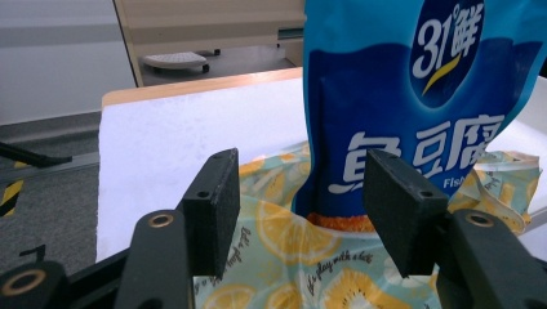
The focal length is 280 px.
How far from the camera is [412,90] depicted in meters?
0.148

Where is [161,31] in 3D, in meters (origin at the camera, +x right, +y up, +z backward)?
(-0.543, 0.598, -1.349)

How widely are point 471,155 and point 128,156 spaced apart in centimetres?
36.8

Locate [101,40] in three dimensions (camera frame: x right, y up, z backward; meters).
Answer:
(-0.768, 0.509, -1.236)

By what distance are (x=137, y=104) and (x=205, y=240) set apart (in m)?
0.455

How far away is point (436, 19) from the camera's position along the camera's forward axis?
0.446ft

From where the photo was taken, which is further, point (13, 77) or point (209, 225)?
point (13, 77)

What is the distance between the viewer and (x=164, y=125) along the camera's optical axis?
42.1 cm

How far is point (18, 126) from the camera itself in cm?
129.4

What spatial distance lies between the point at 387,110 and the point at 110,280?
0.459ft

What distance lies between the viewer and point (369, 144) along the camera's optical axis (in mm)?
154

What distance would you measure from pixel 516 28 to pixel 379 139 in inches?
4.10

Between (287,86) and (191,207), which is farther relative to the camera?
(287,86)

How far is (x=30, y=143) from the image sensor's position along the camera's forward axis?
130.8 centimetres

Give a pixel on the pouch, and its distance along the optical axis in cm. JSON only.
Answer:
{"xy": [400, 110], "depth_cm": 15.1}

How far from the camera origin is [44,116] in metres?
1.316

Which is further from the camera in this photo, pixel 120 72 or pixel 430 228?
pixel 120 72

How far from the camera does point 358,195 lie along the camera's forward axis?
169 mm
